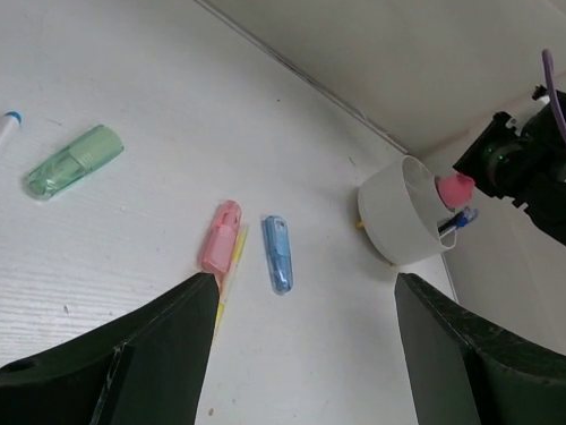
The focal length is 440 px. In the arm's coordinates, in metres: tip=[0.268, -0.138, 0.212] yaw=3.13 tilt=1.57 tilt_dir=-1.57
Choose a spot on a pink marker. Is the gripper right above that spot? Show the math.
Pink marker: pixel (217, 252)
Spot straight below the gripper: (50, 411)
Gap right in the picture ≈ 0.082 m
Gap up in the picture ≈ 0.156 m
Picture right, in the arm's axes = (cos(yaw), sin(yaw)) = (cos(3.13), sin(3.13)) = (-1.000, 0.012)
Picture up, in the arm's axes = (-sin(yaw), cos(yaw)) = (-0.012, -1.000)
Move = gap right × picture right + gap up × picture up = 0.082 × (-1.000, 0.012) + 0.156 × (-0.012, -1.000) = (-0.084, -0.155) m
Target = tip + move = (0.268, -0.138) + (-0.084, -0.155) = (0.184, -0.293) m
Distance to move = √((-0.084)² + (-0.155)²) = 0.176 m
Lined up (within 0.02 m)? 0.176 ≥ 0.02, so no
